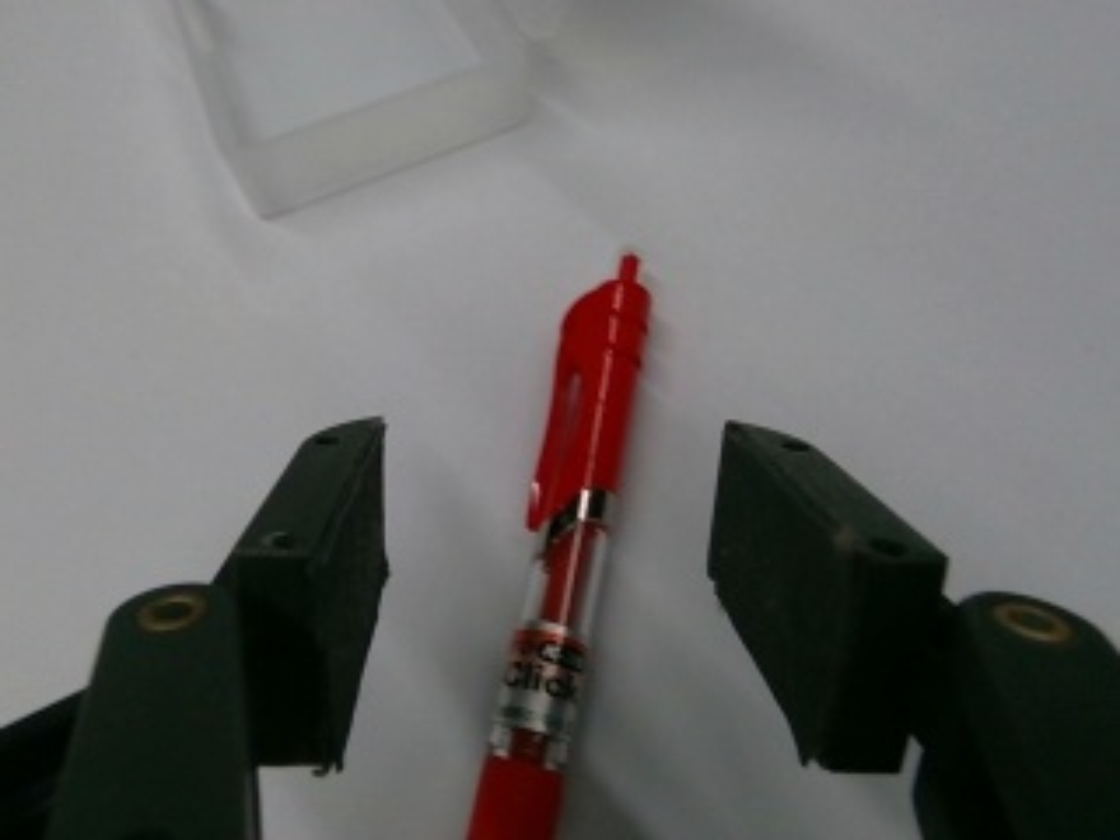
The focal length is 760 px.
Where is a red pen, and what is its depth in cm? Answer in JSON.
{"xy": [575, 481], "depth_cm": 12.9}
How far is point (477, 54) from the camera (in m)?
0.197
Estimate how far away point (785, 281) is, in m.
0.152
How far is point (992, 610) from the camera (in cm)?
6.6
